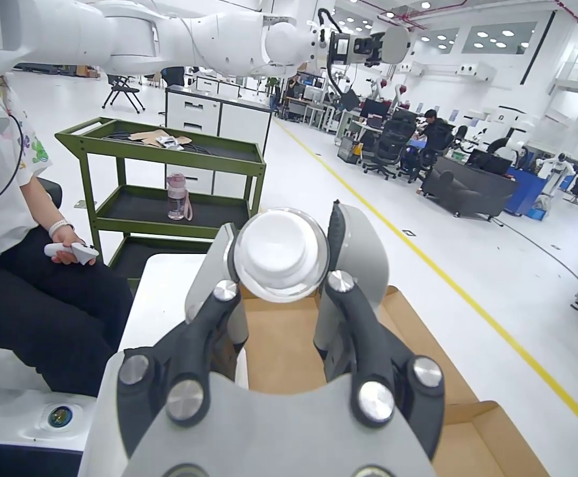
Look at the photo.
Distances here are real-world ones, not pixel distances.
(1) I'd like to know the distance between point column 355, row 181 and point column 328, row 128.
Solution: About 10.3 feet
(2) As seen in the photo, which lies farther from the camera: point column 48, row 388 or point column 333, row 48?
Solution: Point column 48, row 388
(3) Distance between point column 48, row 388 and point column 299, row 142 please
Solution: About 15.9 feet
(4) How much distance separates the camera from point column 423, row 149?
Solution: About 13.0 feet
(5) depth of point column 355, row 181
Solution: About 11.7 feet
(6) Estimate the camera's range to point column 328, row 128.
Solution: About 20.0 feet
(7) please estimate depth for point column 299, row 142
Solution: About 15.9 feet
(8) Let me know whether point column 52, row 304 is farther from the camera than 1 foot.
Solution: Yes
